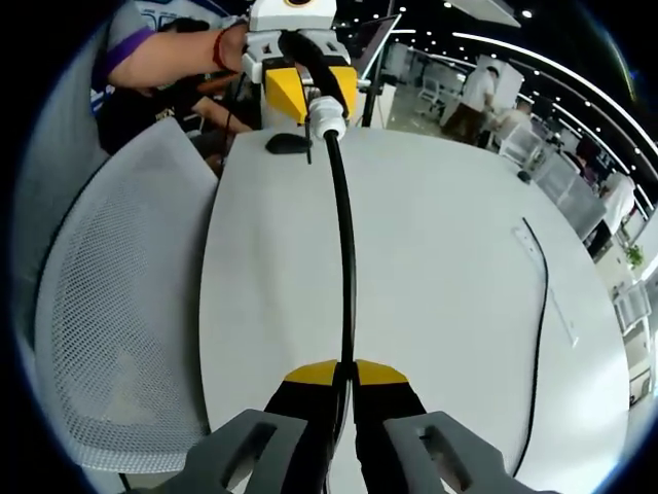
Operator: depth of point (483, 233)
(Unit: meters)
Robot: 0.345
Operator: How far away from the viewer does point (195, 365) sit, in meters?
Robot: 0.184
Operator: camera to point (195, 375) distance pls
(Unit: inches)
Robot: 6.9
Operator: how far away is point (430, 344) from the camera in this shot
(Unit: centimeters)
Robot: 21.3
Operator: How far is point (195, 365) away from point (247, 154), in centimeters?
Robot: 41.2
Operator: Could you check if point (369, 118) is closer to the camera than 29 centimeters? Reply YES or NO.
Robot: NO
